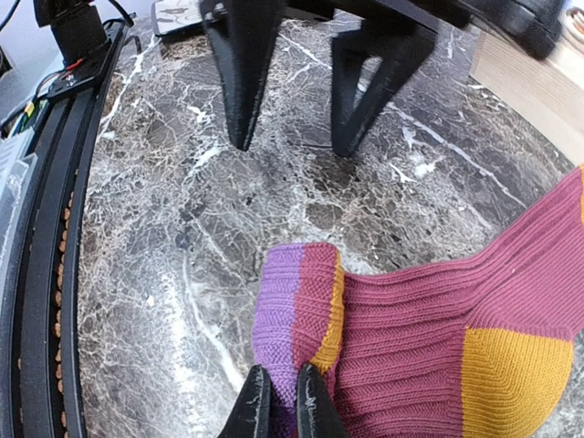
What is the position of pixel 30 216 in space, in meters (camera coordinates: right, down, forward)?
(-0.169, -0.002, 0.162)

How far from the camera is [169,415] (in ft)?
0.32

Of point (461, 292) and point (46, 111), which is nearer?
point (461, 292)

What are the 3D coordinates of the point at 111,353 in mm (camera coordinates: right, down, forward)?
(-74, 57, 112)

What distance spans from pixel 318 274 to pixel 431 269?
0.06m

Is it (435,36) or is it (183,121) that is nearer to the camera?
(435,36)

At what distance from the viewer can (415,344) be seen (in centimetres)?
10.1

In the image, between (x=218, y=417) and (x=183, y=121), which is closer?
(x=218, y=417)

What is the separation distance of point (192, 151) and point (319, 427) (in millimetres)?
163

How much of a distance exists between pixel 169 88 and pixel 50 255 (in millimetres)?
164

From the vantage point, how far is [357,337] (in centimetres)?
10.6

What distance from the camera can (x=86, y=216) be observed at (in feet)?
0.52

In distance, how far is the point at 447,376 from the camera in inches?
3.63

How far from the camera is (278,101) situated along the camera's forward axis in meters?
0.21

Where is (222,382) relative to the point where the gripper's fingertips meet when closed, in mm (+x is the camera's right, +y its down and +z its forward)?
(-23, 9, 12)

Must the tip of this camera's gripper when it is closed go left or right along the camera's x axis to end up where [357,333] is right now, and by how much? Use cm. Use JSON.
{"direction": "right", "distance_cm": 2.6}

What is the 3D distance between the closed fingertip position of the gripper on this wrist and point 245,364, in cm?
2.1

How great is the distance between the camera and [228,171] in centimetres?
16.9

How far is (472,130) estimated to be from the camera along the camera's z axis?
17.9 cm

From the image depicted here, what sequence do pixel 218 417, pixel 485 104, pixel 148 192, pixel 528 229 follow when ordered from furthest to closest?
pixel 485 104 > pixel 148 192 > pixel 528 229 > pixel 218 417

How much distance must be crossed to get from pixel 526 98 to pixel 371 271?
196 millimetres

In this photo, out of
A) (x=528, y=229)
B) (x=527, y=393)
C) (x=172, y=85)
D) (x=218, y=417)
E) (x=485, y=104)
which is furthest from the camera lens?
(x=172, y=85)

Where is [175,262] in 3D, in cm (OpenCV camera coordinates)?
(-5.0, 2.0, 13.7)

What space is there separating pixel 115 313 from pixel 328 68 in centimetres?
22.7

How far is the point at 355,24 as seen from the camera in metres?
0.30

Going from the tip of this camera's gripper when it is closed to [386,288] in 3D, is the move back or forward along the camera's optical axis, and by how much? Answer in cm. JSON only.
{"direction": "forward", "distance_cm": 2.2}

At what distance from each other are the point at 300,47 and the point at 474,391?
0.28m
